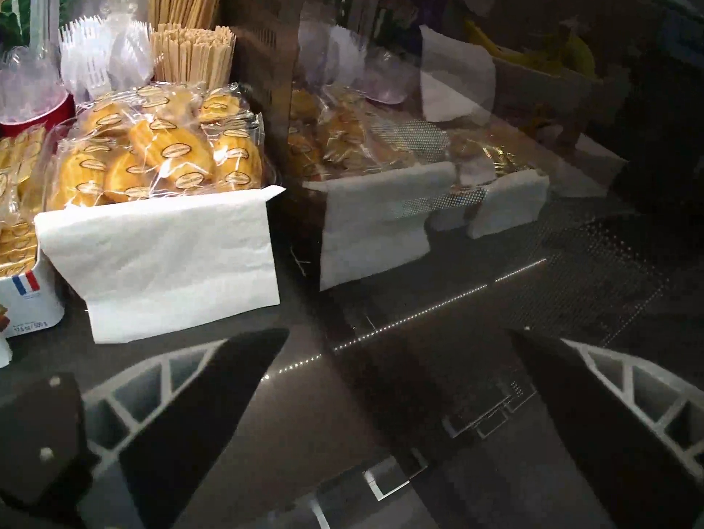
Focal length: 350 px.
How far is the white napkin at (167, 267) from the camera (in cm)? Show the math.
True span ≈ 16.4 cm
Opposite edges: (65, 278), (272, 256)
Apparent span = sqrt((272 - 65)^2 + (278 - 256)^2) = 208 px
Depth = focal length * true span / apparent span = 350 * 16.4 / 208 = 27.6 cm
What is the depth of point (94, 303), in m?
0.255
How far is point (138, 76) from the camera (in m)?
0.344
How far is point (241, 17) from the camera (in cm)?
37.4
